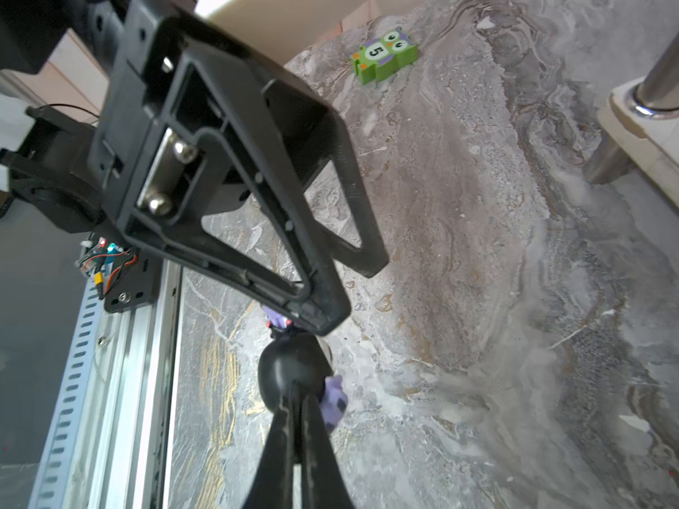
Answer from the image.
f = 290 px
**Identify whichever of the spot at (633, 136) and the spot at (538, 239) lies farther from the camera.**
the spot at (538, 239)

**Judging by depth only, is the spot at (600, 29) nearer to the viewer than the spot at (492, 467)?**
no

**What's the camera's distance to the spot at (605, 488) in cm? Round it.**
about 19 cm

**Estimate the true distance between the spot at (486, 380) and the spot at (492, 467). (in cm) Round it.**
about 5 cm

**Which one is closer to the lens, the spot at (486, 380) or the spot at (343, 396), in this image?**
the spot at (343, 396)

